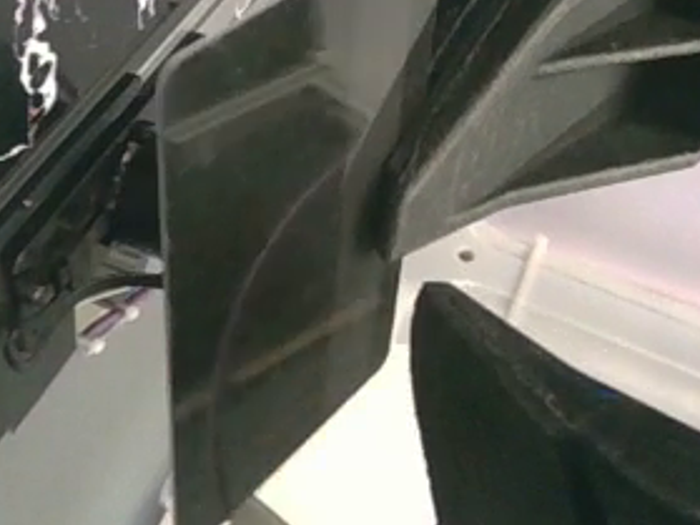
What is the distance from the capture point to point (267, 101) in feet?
0.409

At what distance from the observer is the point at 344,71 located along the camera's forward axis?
0.439ft

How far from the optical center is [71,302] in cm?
53.8

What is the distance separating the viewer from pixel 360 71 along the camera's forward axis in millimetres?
137

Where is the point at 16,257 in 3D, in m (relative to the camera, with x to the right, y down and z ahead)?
(-0.149, -0.002, 0.471)

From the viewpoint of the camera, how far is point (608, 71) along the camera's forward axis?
19.3cm

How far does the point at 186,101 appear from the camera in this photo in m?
0.115

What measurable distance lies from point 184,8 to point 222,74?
18.83 inches

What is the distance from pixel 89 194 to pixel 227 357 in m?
0.388

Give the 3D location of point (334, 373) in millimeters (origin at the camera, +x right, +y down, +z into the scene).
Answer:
(-3, 16, 161)

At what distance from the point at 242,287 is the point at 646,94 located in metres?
0.099

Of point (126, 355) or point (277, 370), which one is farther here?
point (126, 355)

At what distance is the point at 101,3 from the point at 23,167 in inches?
3.30

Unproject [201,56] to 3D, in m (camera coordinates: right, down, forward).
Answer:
(-0.016, -0.022, 0.113)

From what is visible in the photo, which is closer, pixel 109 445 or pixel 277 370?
pixel 277 370

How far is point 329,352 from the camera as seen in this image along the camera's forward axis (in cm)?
15.9

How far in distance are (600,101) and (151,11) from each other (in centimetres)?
38.3

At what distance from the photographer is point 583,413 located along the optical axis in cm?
9.7

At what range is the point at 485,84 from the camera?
0.158m
